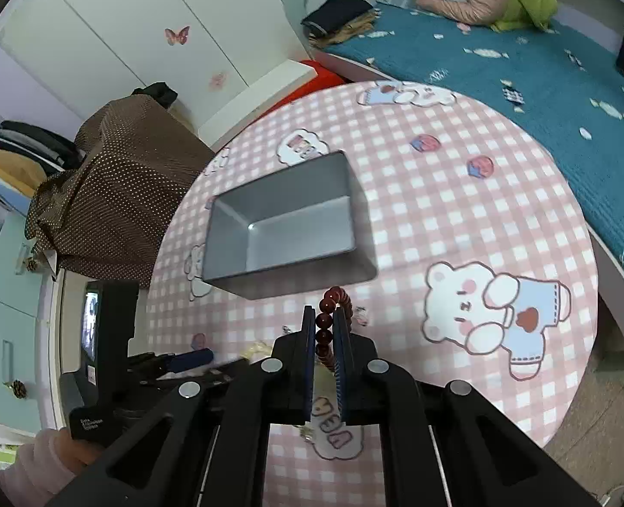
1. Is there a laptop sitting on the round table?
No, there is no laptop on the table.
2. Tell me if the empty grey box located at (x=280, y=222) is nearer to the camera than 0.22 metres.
No.
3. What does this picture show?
A black gripper holds a string of dark reddish-brown beads over a round table with a pink checked cloth and an open grey box, in a room with a bed and cabinets.
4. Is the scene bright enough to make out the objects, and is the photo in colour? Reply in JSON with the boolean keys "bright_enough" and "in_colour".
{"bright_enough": true, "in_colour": true}
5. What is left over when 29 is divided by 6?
A remainder of 5
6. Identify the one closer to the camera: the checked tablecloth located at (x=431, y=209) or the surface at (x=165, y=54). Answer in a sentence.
The checked tablecloth located at (x=431, y=209) sits closer.
